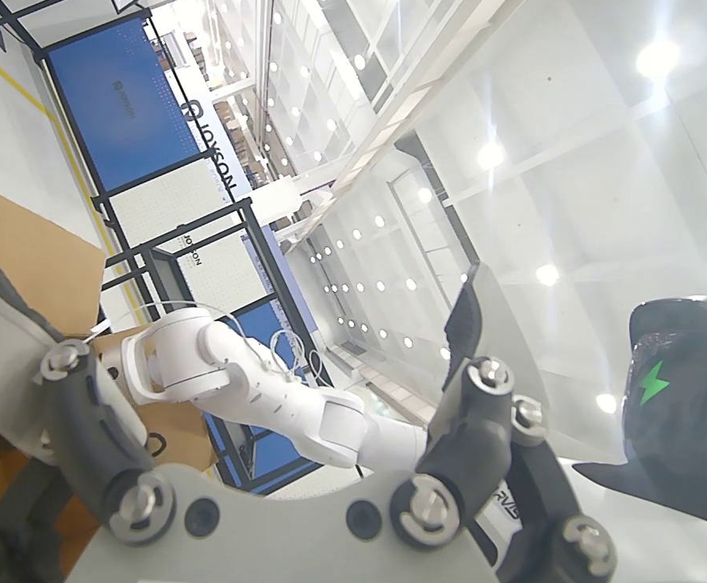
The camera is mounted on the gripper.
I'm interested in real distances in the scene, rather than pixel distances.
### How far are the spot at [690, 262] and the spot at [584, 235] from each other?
Approx. 1.14 meters.

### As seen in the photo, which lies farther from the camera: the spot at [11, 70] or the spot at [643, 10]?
The spot at [643, 10].

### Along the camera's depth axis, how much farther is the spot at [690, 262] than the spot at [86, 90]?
Approx. 1.79 meters.

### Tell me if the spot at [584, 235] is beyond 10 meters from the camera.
No.

